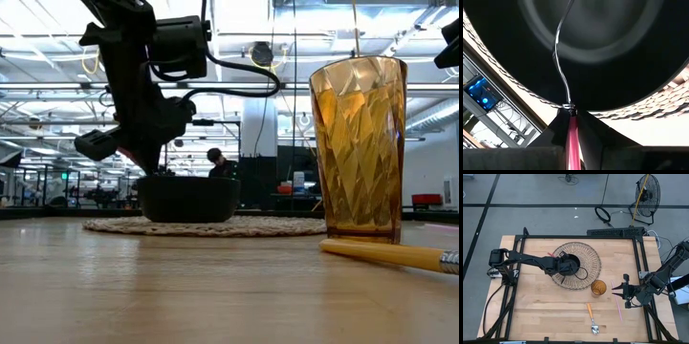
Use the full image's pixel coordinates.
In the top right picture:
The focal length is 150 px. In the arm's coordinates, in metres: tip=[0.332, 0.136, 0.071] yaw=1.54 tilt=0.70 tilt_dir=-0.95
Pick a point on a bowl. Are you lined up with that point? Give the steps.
Bowl: pixel (618, 47)
Spot straight below the gripper: (593, 83)
Gap right in the image ≈ 0.006 m
Gap up in the image ≈ 0.024 m
Image right, in the arm's axes = (cos(yaw), sin(yaw)) = (cos(1.54), sin(1.54)) = (0.031, 1.000)
Image up, in the arm's axes = (-sin(yaw), cos(yaw)) = (-1.000, 0.031)
Move = gap right · image right + gap up · image up = 0.006 · (0.031, 1.000) + 0.024 · (-1.000, 0.031) = (-0.024, 0.007) m
Target = tip + move = (0.332, 0.136) + (-0.024, 0.007) = (0.308, 0.143) m
Distance to move = √((-0.024)² + 0.007²) = 0.025 m
Lined up (within 0.02 m)? 0.025 ≥ 0.02, so no
